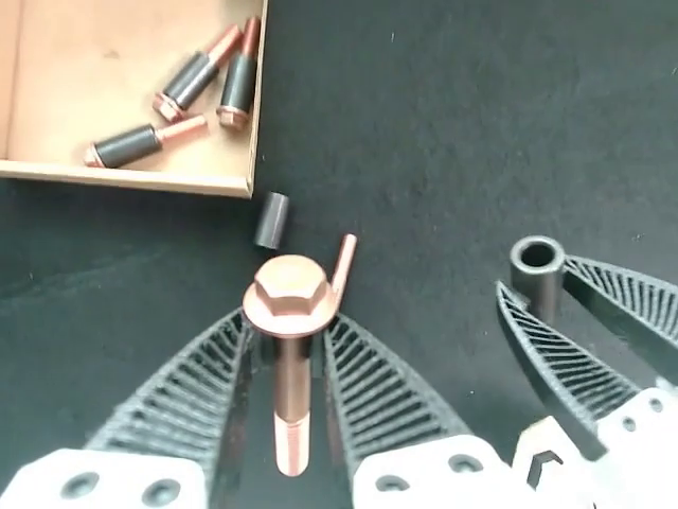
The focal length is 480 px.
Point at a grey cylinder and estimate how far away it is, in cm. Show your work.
Position in the image: (273, 214)
Edges: (266, 248), (279, 194)
Size in the image = sqrt((279 - 266)**2 + (248 - 194)**2) = 56 px
Actual size ~ 3.5 cm
Distance from the camera = focal length * actual size / size in the image = 480 * 3.5 / 56 = 30.0 cm
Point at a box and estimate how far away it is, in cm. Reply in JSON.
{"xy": [86, 64], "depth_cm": 29.5}
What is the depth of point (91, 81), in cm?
29.5
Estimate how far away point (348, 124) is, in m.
0.320
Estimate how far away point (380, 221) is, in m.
0.317
